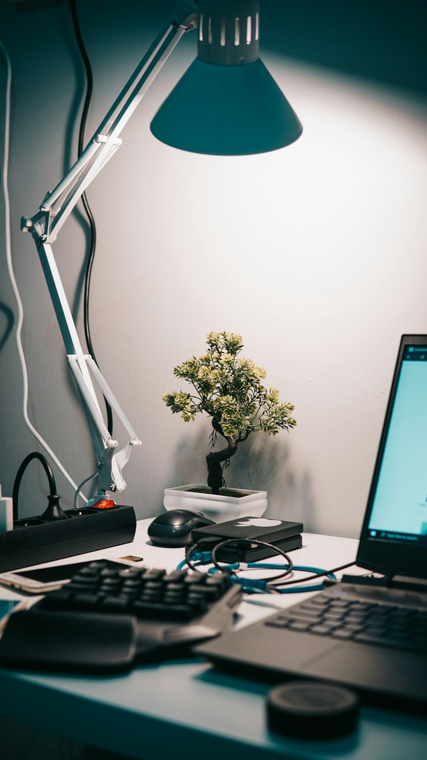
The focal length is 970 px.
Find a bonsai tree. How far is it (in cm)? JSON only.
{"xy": [228, 399], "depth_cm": 133.5}
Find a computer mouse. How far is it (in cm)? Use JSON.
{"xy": [175, 527], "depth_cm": 123.8}
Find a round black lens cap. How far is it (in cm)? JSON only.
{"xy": [311, 710], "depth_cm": 74.7}
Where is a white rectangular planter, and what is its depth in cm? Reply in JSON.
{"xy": [216, 502], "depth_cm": 132.5}
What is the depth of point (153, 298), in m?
1.52
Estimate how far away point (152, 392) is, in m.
1.52
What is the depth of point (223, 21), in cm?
115.1
